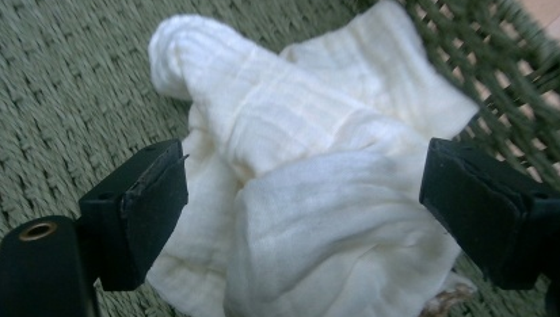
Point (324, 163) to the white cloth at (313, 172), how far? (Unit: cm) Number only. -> 0.5
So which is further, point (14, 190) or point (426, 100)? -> point (14, 190)
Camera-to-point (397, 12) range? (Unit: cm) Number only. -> 12.7
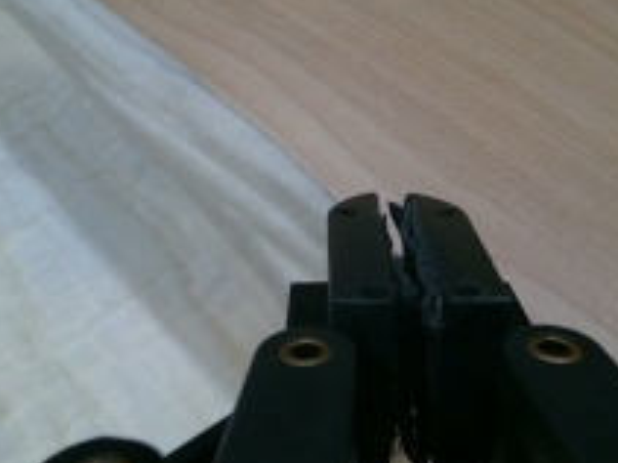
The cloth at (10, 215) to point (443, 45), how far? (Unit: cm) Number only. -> 14.9
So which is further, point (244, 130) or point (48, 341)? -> point (244, 130)
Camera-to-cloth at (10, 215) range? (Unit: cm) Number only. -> 19.2
